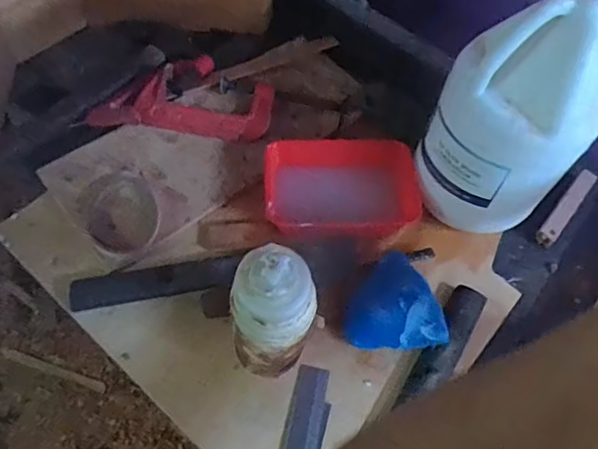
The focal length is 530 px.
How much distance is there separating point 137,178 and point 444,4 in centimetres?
102.3

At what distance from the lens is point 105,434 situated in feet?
4.092

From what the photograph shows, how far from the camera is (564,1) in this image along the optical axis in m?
0.421

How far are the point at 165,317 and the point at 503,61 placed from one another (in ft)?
1.323

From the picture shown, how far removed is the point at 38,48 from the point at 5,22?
0.081m

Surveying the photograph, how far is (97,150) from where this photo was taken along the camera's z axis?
24.80 inches

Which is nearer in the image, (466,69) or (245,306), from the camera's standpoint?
(245,306)

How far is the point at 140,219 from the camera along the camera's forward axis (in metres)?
0.588

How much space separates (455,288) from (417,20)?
968 millimetres

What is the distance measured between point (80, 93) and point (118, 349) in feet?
1.229

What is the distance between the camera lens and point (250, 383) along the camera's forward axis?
0.523 metres

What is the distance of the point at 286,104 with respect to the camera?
2.247ft

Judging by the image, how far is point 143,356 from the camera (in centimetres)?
52.0

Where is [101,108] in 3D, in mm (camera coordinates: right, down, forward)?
(-253, -148, 674)

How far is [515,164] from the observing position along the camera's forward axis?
499 millimetres

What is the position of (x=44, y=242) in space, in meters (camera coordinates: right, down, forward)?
(-0.281, 0.020, 0.582)

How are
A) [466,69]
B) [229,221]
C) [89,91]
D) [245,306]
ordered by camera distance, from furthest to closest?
[89,91], [229,221], [466,69], [245,306]

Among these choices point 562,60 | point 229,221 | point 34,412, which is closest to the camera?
point 562,60

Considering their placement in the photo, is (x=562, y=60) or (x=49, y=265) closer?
(x=562, y=60)

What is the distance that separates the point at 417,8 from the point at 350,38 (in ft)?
2.469

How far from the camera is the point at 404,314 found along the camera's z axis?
0.534 metres

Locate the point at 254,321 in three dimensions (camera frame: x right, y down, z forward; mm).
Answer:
(-33, 73, 394)

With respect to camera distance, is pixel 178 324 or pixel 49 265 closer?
pixel 178 324
